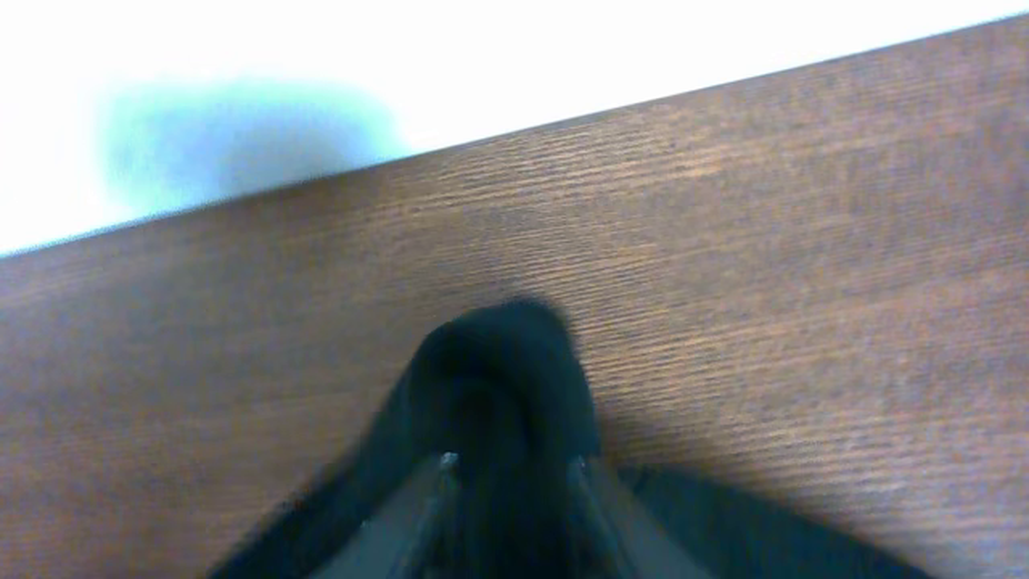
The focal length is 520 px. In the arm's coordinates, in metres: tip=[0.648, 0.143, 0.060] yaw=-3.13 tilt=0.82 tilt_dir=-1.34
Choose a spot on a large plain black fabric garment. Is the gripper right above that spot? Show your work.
Large plain black fabric garment: pixel (487, 402)
Going straight down, the gripper lands at: (557, 483)
Error right in the image ≈ -0.017 m
Error up in the image ≈ 0.021 m
Image right, in the arm's axes = (cos(yaw), sin(yaw)) = (cos(-3.13), sin(-3.13)) = (-1.000, -0.012)
Image up, in the arm's axes = (-sin(yaw), cos(yaw)) = (0.012, -1.000)
Move = error right × image right + error up × image up = -0.017 × (-1.000, -0.012) + 0.021 × (0.012, -1.000) = (0.017, -0.021) m
Target = tip + move = (0.648, 0.143) + (0.017, -0.021) = (0.665, 0.122) m
Length of the move = √(0.017² + (-0.021)²) = 0.027 m
Lined up (within 0.02 m)? 0.027 ≥ 0.02, so no
